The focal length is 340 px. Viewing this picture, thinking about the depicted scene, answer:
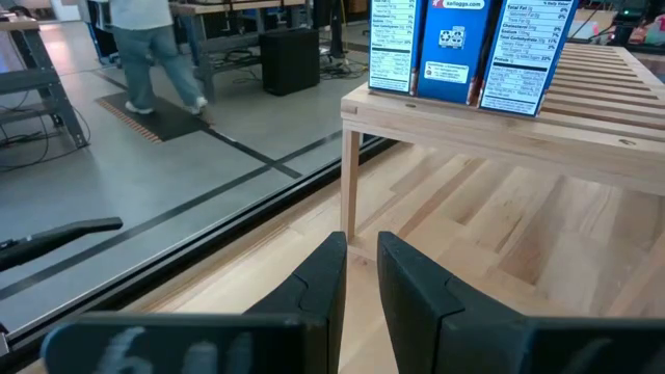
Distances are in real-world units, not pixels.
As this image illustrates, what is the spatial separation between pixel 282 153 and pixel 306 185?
2.019 metres

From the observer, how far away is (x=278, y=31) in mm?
3304

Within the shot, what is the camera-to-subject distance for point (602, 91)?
0.972ft

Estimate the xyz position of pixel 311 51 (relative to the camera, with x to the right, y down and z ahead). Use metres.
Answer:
(-0.247, -1.446, 3.503)

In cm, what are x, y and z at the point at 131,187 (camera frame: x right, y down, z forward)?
(-124.5, -1.5, 204.7)

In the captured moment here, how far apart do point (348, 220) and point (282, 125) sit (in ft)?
8.529

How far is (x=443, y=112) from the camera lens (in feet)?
0.821

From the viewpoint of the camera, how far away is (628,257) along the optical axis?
1.180ft

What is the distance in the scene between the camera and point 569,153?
0.219 meters

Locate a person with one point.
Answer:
[156, 52]

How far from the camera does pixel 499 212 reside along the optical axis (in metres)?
0.426

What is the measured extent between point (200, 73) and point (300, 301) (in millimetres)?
3676

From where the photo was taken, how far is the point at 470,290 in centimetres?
6.8

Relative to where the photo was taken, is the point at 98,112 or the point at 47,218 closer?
the point at 47,218

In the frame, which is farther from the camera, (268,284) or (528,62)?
(268,284)

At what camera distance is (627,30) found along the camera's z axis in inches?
51.85

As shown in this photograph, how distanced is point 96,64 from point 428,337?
5551 millimetres

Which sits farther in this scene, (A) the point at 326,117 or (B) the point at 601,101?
(A) the point at 326,117
